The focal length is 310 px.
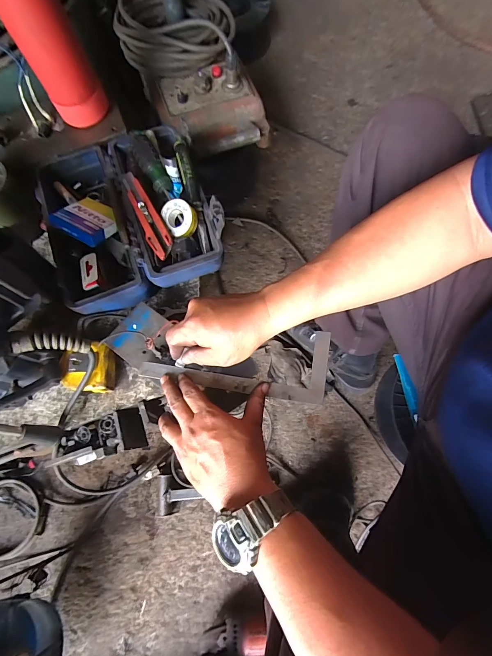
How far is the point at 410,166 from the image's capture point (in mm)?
374

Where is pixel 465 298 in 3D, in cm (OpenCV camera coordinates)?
(27.0, -3.5, 38.1)

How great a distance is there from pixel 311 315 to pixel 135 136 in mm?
410

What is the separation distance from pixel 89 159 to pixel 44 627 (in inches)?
33.16

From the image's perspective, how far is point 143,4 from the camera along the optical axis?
0.705 meters

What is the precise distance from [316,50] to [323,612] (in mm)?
1495

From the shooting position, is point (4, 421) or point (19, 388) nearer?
point (19, 388)

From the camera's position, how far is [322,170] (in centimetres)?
94.8

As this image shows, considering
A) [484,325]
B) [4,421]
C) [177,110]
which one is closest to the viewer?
[484,325]

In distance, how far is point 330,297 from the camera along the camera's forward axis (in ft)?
1.081

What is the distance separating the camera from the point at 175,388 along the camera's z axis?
15.06 inches

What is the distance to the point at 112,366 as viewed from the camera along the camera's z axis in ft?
1.528

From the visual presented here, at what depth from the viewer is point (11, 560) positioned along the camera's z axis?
0.659m

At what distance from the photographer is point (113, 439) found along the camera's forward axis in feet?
1.472

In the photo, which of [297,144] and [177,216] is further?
[297,144]

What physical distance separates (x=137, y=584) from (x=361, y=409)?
0.620m

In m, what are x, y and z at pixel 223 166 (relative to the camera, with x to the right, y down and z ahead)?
(-0.057, -0.422, 0.843)

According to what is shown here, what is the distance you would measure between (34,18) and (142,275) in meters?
0.324

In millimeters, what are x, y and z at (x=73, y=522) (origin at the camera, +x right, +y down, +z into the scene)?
(-381, 433, 685)

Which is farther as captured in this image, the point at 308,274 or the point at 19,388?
the point at 19,388

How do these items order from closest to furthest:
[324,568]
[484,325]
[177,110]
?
[324,568], [484,325], [177,110]

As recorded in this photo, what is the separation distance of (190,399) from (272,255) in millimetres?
607

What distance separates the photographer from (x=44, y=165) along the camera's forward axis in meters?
0.527
